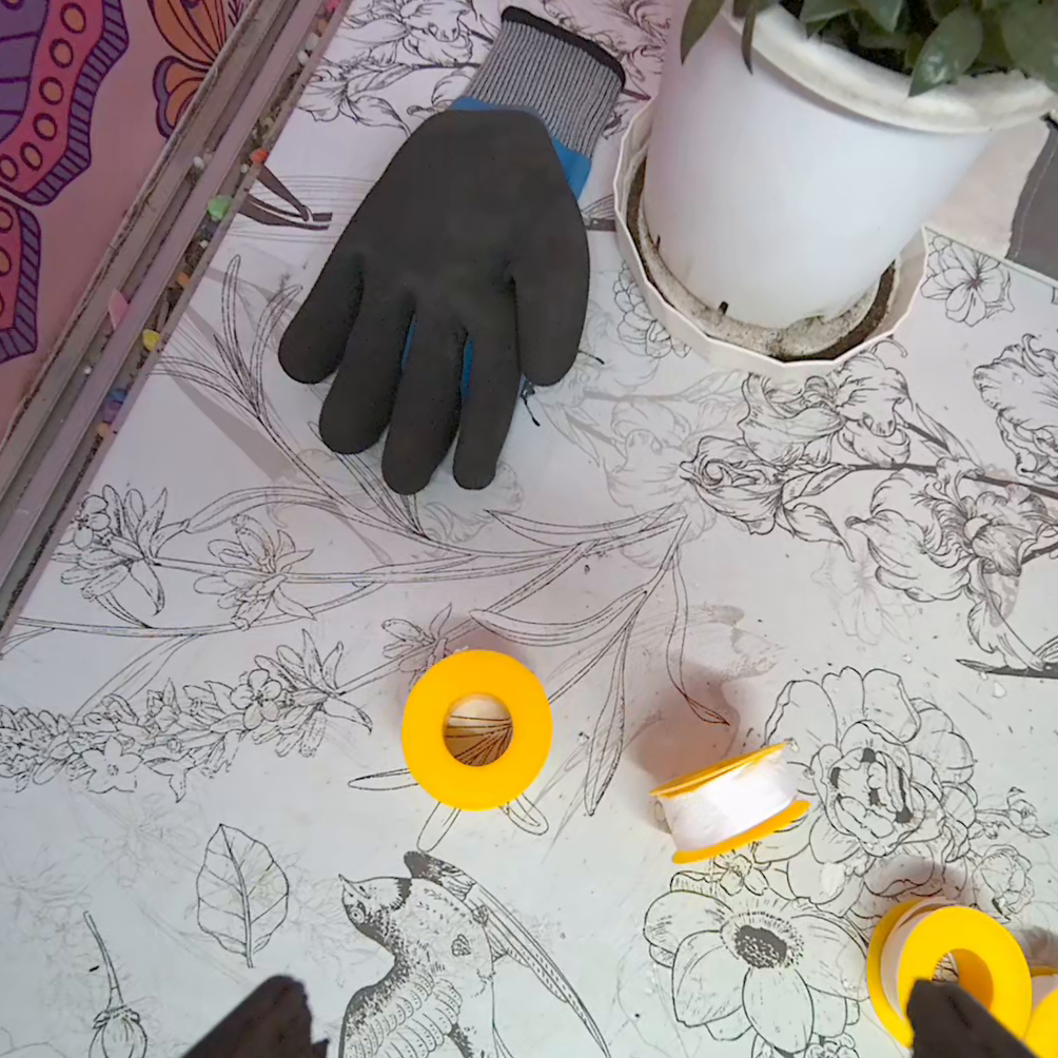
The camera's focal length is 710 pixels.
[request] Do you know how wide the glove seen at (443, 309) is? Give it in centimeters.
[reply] 11.1 centimeters
